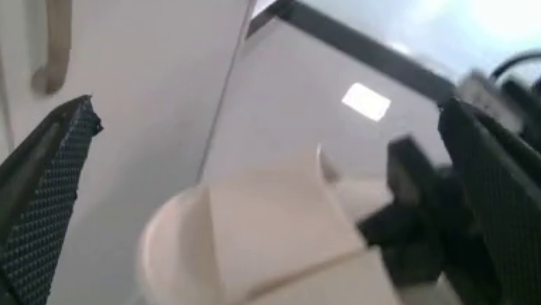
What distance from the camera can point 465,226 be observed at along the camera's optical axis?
248 mm

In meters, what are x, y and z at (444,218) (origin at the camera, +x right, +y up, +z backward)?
(0.092, -0.035, -0.257)

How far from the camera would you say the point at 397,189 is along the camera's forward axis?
0.960 ft

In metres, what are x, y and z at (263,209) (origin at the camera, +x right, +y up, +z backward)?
(-0.005, -0.034, -0.279)

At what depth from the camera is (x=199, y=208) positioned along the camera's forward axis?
0.946ft

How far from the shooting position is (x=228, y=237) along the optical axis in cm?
26.9

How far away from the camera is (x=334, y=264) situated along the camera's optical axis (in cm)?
25.5

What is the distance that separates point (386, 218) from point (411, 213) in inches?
0.57

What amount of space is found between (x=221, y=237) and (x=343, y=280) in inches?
2.88

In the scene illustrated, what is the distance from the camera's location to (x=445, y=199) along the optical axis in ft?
0.844

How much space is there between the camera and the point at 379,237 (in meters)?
0.269

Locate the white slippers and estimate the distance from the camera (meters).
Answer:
(250, 264), 0.259 meters

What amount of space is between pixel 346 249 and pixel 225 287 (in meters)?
0.070

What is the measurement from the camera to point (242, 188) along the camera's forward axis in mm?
293
